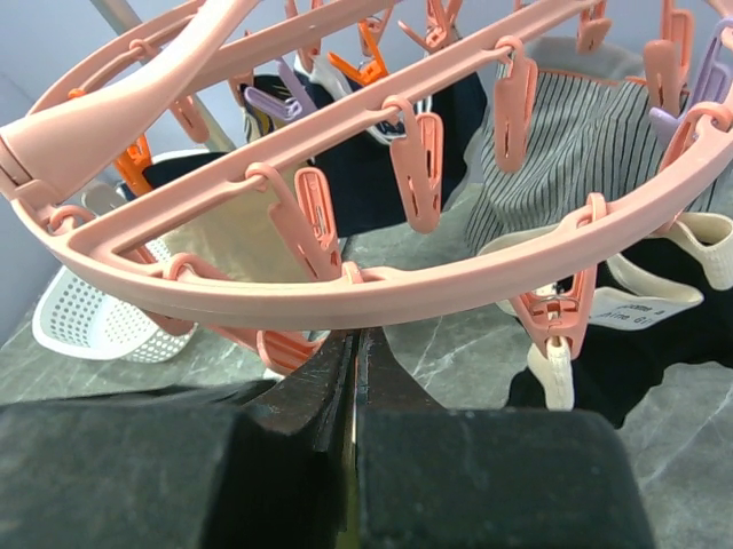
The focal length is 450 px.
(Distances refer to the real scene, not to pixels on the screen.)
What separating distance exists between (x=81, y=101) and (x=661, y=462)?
19.79 inches

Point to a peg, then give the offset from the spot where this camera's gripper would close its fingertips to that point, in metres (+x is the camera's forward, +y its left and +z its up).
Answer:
(286,347), offset (-0.006, 0.023, -0.005)

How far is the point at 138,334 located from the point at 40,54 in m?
0.46

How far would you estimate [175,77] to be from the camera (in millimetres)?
180

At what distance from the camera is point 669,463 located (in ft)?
1.32

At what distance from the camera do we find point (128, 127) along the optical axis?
0.18m

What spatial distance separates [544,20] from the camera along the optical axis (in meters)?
0.20

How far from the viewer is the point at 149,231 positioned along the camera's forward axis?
5.61 inches

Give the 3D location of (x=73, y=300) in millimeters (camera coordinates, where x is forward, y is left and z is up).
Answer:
(675, 457, -42)

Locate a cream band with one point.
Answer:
[630, 307]

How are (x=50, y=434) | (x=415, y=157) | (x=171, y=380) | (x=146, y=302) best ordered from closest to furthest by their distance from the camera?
(x=50, y=434) < (x=146, y=302) < (x=415, y=157) < (x=171, y=380)

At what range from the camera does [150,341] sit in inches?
22.20

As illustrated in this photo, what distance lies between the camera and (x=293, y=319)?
11.6cm

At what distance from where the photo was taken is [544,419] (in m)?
0.03

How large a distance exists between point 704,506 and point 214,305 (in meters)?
0.46

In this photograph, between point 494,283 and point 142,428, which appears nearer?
point 142,428

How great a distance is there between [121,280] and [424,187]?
12.1 cm

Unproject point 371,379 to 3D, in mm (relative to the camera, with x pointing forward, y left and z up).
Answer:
(93, 1, -22)

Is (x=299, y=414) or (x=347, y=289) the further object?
(x=347, y=289)
